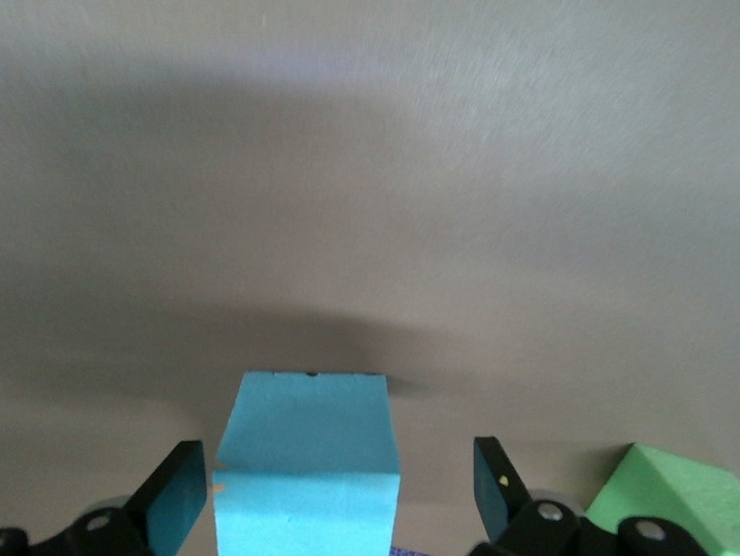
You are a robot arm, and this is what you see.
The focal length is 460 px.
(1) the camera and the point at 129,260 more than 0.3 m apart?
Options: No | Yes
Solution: No
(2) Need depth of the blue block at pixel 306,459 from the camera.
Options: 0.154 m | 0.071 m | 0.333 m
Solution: 0.154 m
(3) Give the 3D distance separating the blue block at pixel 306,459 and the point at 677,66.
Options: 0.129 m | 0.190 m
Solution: 0.190 m
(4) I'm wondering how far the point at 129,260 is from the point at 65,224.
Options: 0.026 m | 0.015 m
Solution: 0.026 m
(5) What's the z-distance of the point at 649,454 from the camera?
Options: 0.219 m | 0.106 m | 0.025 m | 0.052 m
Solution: 0.219 m
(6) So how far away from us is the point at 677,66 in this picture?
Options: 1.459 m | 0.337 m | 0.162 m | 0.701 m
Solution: 0.162 m
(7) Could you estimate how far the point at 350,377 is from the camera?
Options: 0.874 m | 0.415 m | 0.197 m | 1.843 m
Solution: 0.197 m
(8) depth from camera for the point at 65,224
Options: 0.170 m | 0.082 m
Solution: 0.170 m
